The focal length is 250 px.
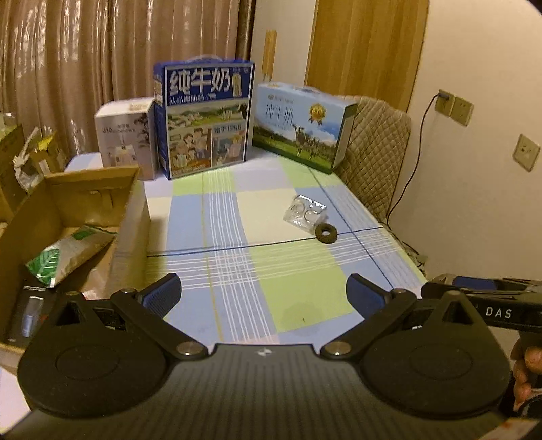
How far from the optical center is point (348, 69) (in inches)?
29.06

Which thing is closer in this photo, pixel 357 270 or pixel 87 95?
pixel 357 270

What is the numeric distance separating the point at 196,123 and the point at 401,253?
54.0cm

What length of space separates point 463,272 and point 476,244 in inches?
4.96

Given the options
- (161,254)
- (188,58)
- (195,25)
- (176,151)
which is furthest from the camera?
(188,58)

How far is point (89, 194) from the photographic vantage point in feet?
1.26

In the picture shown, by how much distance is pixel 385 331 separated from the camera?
0.218 ft

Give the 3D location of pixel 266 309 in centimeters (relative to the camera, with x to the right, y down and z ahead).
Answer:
(0.4, 13.9, 35.3)

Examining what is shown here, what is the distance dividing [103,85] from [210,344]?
154.2 centimetres

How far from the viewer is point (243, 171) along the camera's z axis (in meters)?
0.67

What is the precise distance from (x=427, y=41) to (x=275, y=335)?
1.14m

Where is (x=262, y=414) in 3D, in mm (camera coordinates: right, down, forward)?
(0, 40, 39)

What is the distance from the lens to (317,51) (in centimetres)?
67.9

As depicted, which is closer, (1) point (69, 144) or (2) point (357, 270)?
(2) point (357, 270)

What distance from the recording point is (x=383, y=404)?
0.124 feet

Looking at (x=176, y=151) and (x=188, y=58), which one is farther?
(x=188, y=58)

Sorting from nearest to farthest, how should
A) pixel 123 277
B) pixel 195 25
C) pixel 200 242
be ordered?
pixel 123 277, pixel 200 242, pixel 195 25

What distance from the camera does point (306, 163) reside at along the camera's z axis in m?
0.72

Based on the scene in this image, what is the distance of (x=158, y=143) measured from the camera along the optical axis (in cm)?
58.0

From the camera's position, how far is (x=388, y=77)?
78.7 cm

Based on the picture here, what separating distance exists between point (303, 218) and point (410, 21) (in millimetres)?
907

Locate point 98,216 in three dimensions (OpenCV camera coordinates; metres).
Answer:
(-0.326, 0.005, 0.418)

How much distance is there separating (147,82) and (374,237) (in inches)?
58.27
